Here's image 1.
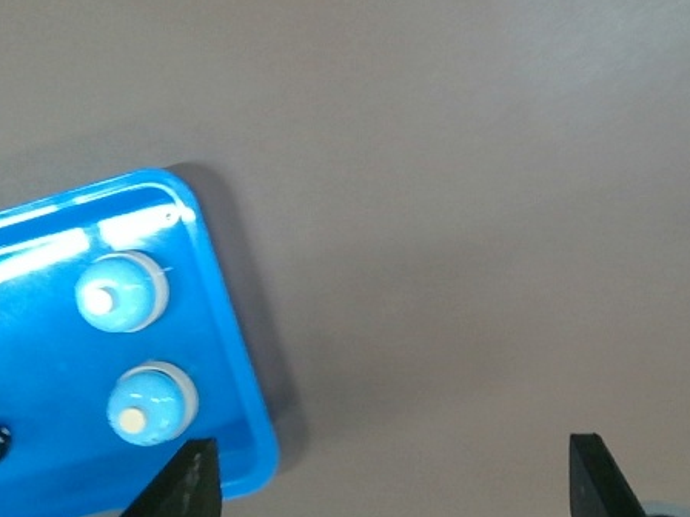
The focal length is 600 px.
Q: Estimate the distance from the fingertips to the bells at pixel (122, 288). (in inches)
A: 14.0 in.
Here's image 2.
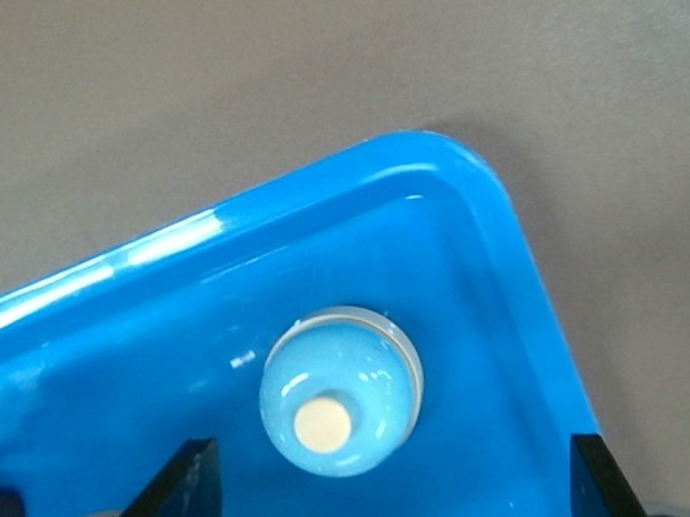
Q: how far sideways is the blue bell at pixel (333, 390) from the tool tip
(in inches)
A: Left: 0.9 in.
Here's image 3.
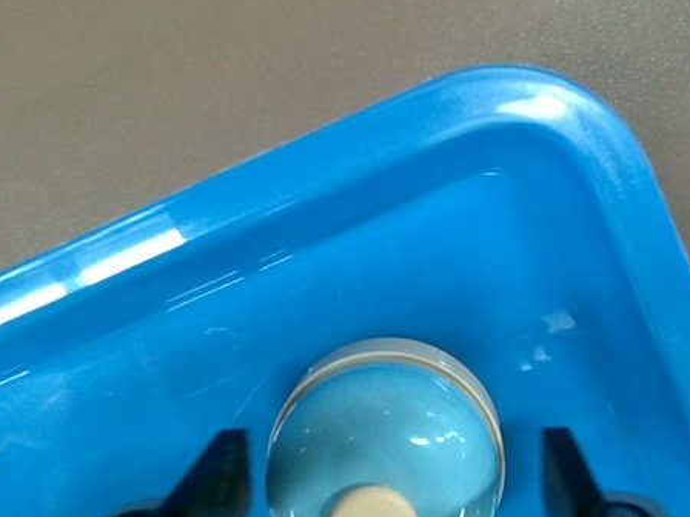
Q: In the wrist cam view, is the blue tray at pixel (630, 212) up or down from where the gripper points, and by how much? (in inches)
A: Up: 2.6 in.
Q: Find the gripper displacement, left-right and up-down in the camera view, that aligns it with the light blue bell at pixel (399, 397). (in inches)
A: Right: 0.1 in, up: 0.9 in.
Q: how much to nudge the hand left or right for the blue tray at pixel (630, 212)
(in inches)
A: Right: 2.2 in.
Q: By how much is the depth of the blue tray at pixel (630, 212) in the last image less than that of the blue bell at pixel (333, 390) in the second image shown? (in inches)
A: 2.9 in.
